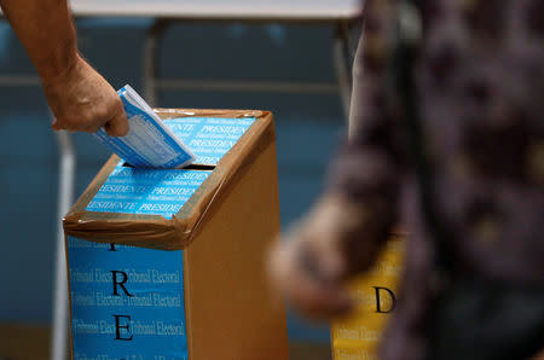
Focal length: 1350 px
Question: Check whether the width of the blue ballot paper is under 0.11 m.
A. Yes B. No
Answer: A

